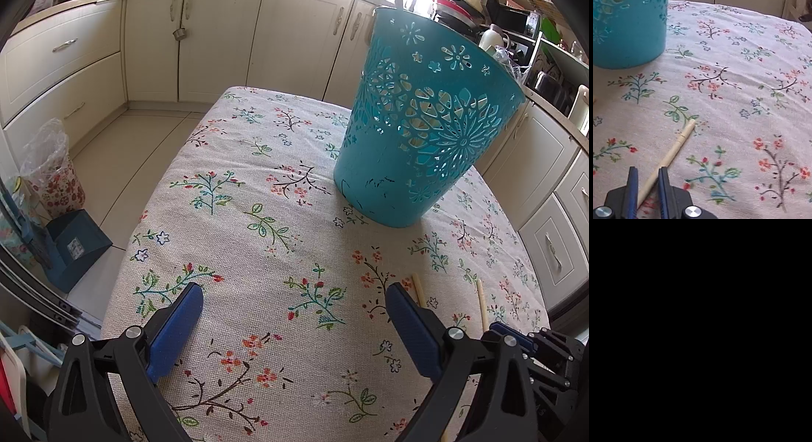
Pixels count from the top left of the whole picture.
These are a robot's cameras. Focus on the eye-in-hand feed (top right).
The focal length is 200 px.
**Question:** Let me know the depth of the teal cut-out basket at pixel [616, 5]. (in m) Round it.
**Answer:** ~0.15 m

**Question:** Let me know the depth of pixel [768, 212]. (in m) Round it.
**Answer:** ~0.12 m

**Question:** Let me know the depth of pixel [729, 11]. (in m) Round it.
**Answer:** ~0.34 m

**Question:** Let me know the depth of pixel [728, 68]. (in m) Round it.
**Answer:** ~0.22 m

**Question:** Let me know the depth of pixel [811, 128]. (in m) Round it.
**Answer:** ~0.17 m

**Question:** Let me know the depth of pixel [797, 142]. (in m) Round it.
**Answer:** ~0.16 m

